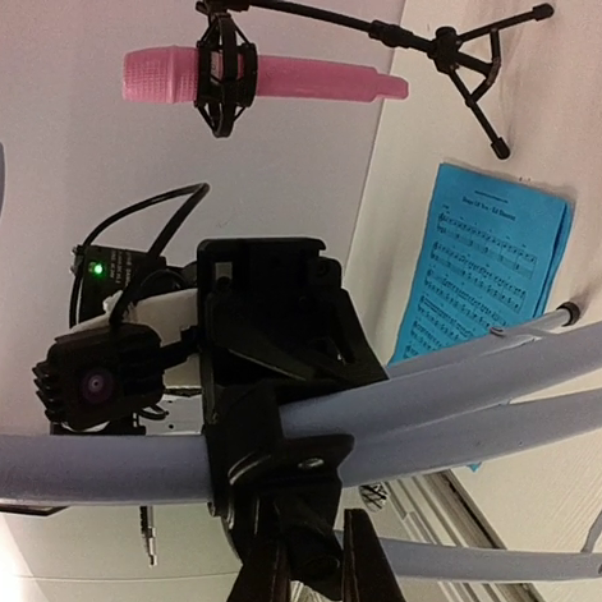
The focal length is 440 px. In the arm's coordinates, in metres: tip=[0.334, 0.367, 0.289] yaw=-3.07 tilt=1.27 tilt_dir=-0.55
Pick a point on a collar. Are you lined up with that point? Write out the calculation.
Collar: pixel (285, 473)
Where the gripper would land, going straight down: (320, 531)
Gap right in the picture ≈ -0.002 m
Gap up in the picture ≈ 0.015 m
Picture right, in the arm's axes = (cos(yaw), sin(yaw)) = (cos(-3.07), sin(-3.07)) = (-0.997, -0.072)
Picture up, in the arm's axes = (-sin(yaw), cos(yaw)) = (0.072, -0.997)
Move = gap right × picture right + gap up × picture up = -0.002 × (-0.997, -0.072) + 0.015 × (0.072, -0.997) = (0.003, -0.015) m
Target = tip + move = (0.334, 0.367) + (0.003, -0.015) = (0.337, 0.352) m
Distance to move = √(0.003² + (-0.015)²) = 0.015 m
Lined up (within 0.02 m)? 0.015 < 0.02, so yes
